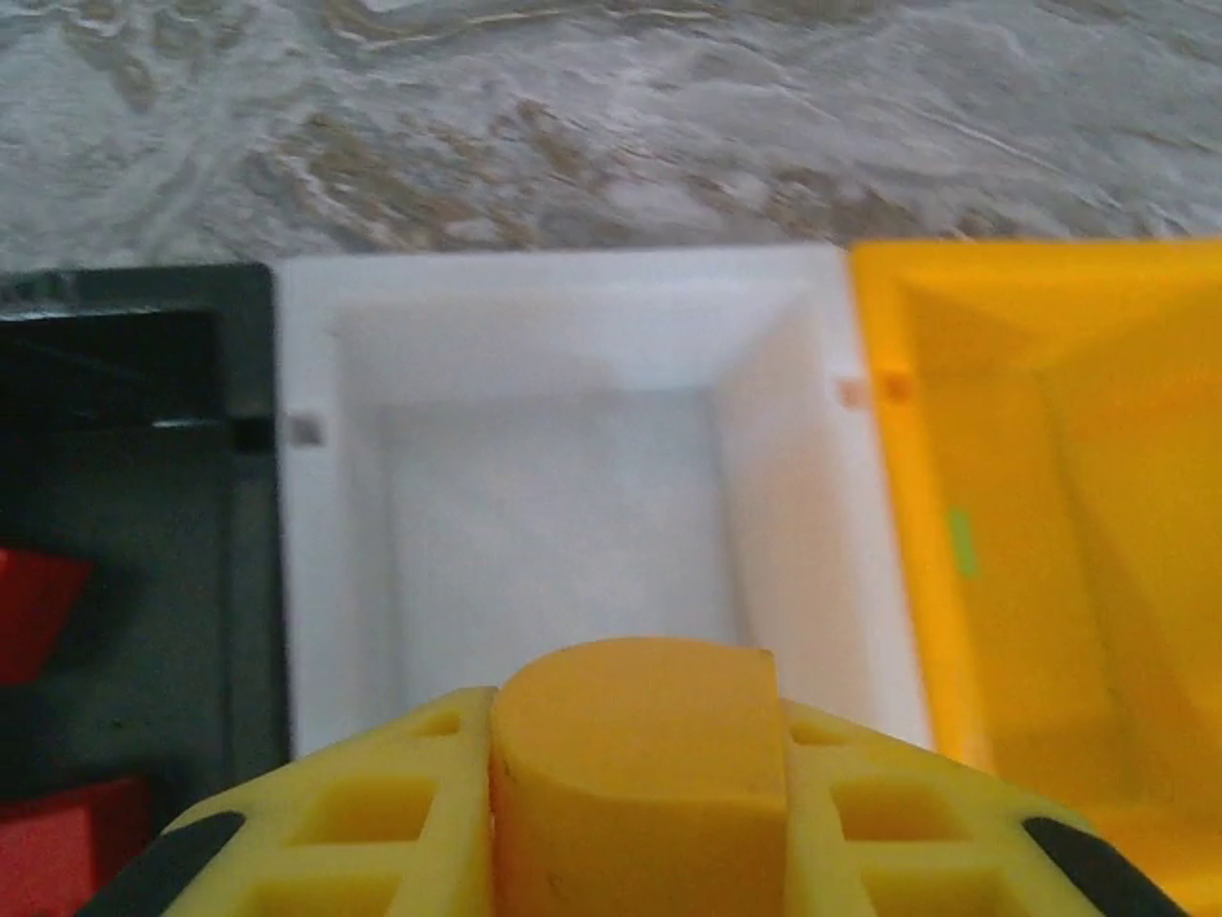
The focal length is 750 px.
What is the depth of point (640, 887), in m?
0.07
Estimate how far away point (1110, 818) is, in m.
0.23
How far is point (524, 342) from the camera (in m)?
0.18
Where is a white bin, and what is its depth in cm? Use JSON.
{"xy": [545, 453], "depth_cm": 22.4}
